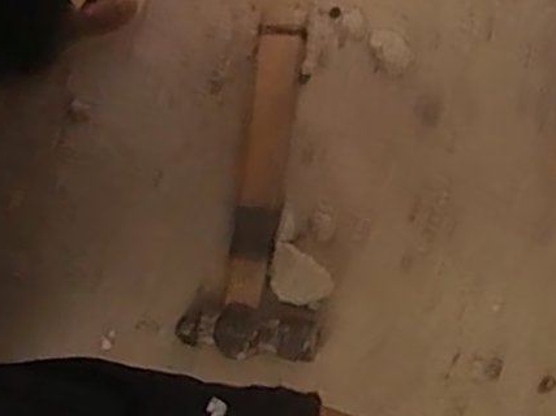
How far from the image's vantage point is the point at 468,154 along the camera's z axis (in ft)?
2.182

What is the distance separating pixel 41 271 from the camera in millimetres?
629

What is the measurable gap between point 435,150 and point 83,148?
0.303m

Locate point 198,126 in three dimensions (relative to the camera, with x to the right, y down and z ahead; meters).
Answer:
(-0.068, -0.070, 0.662)

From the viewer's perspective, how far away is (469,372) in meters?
0.617

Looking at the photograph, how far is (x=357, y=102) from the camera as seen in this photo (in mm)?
675

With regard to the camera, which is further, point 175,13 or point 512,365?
point 175,13

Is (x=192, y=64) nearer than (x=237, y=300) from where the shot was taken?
No

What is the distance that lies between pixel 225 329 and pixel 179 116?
0.192m

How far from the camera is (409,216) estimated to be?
2.135 ft

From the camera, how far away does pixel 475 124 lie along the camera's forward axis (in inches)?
26.46

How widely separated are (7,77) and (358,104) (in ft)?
0.997

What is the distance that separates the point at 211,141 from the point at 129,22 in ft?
0.427

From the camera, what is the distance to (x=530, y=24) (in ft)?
2.223

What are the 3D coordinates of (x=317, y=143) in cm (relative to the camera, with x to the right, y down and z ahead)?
(3.3, -5.5, 66.2)

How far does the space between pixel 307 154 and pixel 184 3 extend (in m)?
0.179

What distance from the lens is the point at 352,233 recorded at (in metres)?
0.644

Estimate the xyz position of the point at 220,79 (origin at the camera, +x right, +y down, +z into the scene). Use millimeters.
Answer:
(-50, -112, 673)

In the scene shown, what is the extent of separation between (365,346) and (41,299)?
26.2 cm

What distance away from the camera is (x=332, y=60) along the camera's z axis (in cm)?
68.0
